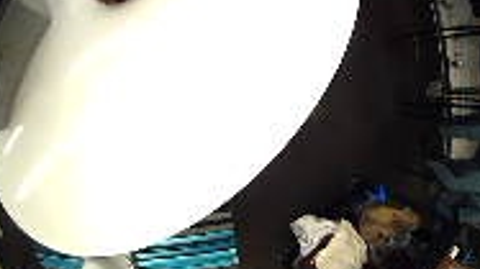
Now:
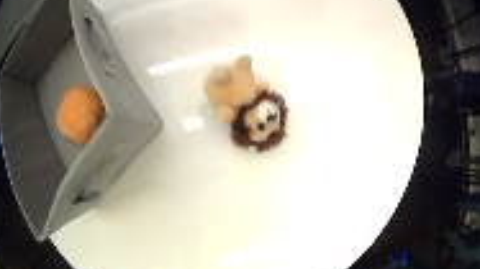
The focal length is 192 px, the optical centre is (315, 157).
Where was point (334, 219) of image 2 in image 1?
[221, 82]
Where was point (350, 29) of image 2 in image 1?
out of view
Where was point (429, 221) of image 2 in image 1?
[411, 156]
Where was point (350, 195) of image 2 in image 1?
[243, 48]
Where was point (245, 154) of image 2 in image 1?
[106, 17]
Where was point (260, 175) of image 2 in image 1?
[118, 33]
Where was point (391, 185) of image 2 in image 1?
[316, 41]
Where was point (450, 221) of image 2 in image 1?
[434, 156]
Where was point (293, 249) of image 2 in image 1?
[163, 132]
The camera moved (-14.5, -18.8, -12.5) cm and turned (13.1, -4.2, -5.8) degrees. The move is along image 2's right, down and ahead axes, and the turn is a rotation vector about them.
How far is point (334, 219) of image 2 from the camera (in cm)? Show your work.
In image 1: (221, 82)
Lens distortion: too large to triangulate
Depth by eye: about 39.3 cm
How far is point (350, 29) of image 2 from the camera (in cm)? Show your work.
In image 1: out of view, so can't triangulate
Depth by eye: about 37.3 cm
